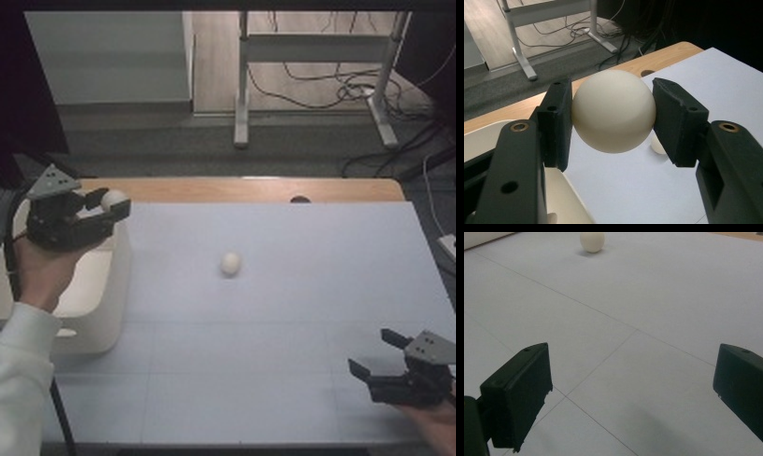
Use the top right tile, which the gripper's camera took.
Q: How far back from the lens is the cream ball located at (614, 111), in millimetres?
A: approx. 99 millimeters
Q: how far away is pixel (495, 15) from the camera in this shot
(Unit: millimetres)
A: approx. 2378 millimeters
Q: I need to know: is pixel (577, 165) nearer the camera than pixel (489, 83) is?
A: yes
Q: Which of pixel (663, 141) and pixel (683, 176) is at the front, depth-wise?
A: pixel (663, 141)
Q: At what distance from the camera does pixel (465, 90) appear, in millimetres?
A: approx. 1407 millimeters
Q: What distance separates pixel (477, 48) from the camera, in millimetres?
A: approx. 1480 millimeters
